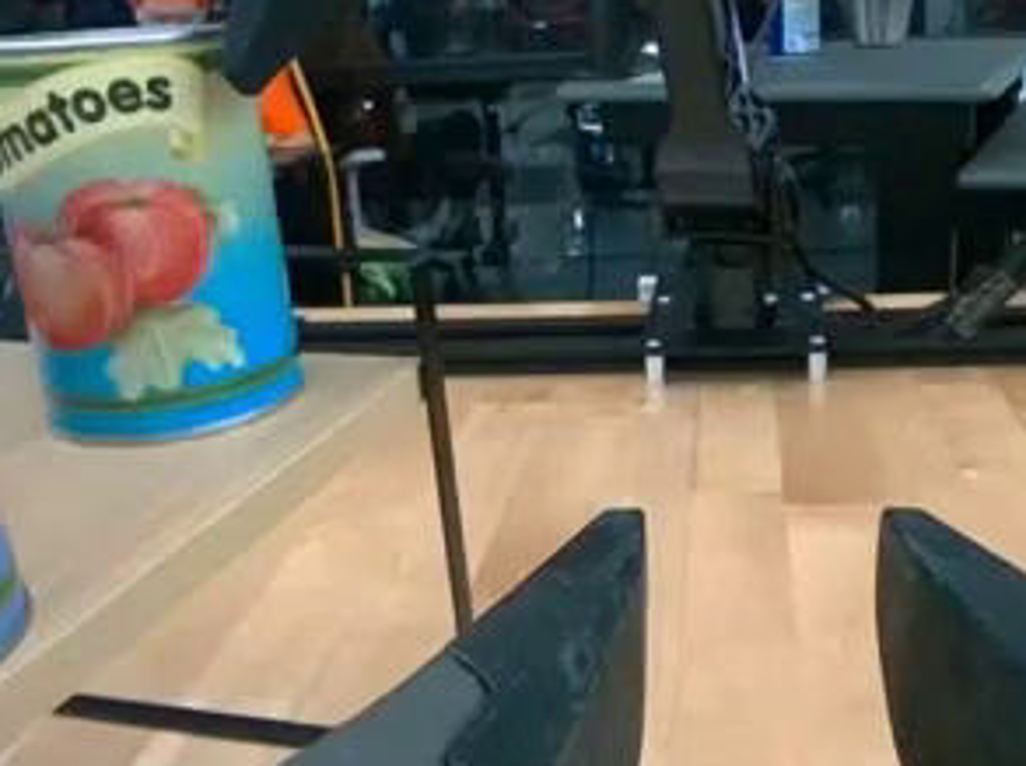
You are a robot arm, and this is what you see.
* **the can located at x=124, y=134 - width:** 62mm
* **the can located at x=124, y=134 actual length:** 97mm
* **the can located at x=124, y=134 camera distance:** 260mm
